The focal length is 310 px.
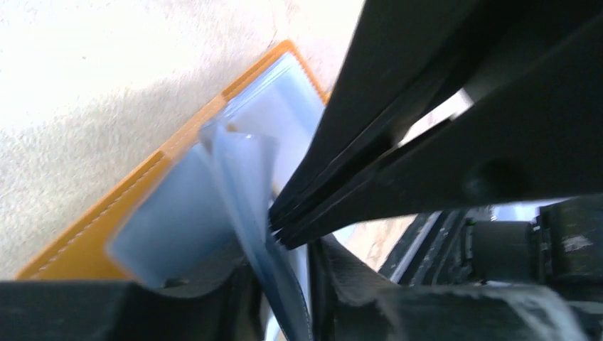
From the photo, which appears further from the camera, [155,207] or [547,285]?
[547,285]

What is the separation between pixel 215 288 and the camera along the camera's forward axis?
6.3 centimetres

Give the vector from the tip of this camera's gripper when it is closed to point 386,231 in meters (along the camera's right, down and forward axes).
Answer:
(0.071, 0.023, 0.093)

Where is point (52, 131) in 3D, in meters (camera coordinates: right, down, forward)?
(-0.082, -0.013, 0.099)

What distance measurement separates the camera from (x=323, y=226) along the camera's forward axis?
0.09 meters

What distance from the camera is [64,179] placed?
10.0cm

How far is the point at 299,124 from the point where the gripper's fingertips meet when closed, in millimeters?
62

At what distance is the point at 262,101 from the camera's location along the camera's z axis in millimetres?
163

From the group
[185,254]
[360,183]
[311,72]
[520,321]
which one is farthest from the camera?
[311,72]

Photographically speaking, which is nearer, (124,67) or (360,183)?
(360,183)

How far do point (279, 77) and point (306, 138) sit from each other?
0.04 meters

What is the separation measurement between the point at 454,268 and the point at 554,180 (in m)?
0.29

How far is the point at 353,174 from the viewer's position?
7.6 centimetres

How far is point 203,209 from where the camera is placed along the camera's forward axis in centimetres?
12.5

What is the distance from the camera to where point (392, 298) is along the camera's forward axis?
0.03 meters

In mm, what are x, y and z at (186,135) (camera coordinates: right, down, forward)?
(-51, -16, 131)

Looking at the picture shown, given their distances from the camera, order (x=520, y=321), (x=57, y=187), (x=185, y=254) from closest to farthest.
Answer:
1. (x=520, y=321)
2. (x=57, y=187)
3. (x=185, y=254)

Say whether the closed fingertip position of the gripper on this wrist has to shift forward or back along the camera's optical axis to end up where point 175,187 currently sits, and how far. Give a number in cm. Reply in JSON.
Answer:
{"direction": "back", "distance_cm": 2.8}

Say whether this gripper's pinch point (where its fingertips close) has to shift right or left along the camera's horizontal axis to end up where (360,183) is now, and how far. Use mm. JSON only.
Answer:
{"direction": "right", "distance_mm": 20}

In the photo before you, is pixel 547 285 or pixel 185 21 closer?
pixel 185 21

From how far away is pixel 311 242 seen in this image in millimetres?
106

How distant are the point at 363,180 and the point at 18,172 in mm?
102

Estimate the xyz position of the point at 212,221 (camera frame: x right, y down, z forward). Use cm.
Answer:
(-3.8, 2.1, 12.7)

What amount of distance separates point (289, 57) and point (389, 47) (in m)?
0.14

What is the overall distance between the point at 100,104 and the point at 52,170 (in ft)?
0.09

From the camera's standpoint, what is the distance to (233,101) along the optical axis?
15.0 cm

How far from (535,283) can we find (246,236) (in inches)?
11.84
